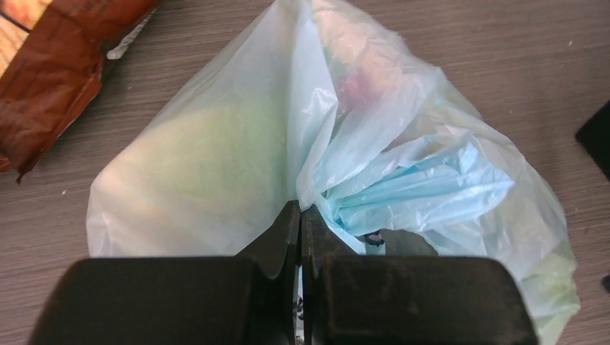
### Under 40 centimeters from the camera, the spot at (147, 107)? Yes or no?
yes

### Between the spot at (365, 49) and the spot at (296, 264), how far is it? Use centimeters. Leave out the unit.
11.9

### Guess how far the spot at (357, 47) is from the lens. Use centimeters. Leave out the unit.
16.1

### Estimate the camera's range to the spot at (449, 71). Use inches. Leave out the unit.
10.9

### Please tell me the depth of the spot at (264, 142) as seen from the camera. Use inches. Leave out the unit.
6.5

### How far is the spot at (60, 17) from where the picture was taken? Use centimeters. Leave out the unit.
16.8

